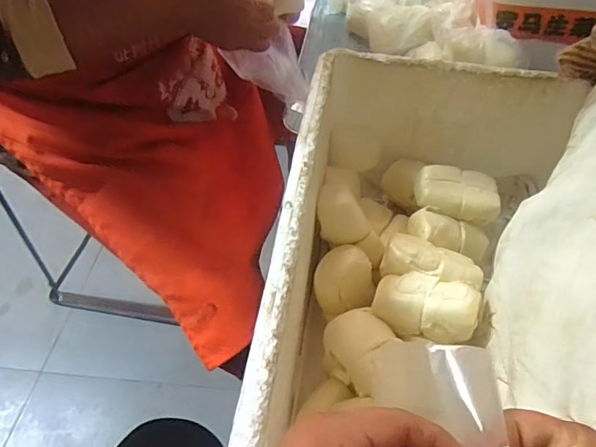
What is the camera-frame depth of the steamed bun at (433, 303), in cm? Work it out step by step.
Edge pixels: (373, 297), (478, 321)
Real size across the line of sight ≈ 11.1 cm
Apparent size = √((478 − 373)² + (321 − 297)²) = 108 px
Focal length ≈ 480 px
Distance = focal length × real size / apparent size = 480 × 11.1 / 108 = 49.3 cm
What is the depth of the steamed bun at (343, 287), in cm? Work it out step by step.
Edge pixels: (342, 245), (342, 313)
Real size across the line of sight ≈ 7.6 cm
Apparent size = 313 − 245 = 68 px
Distance = focal length × real size / apparent size = 480 × 7.6 / 68 = 53.6 cm
